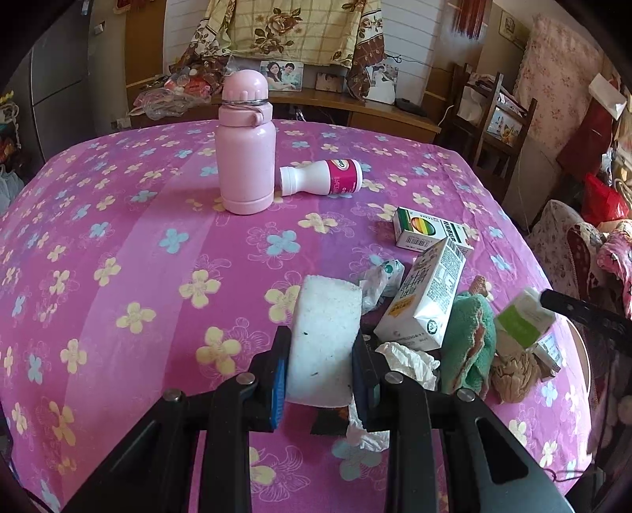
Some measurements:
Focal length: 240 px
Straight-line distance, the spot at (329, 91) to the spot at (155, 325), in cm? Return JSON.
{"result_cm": 158.4}
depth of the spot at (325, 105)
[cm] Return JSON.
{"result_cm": 106.2}
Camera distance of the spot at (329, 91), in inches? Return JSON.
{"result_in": 47.8}
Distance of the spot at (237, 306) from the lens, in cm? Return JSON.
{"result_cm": 20.3}
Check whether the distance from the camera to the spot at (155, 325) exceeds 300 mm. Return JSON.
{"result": false}
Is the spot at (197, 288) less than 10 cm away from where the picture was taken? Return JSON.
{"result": false}
